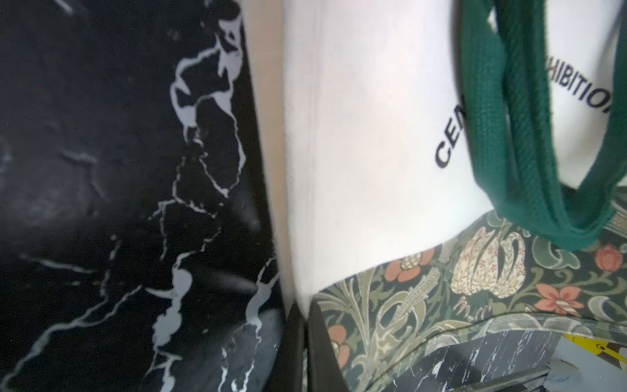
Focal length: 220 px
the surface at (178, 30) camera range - 6.2 centimeters
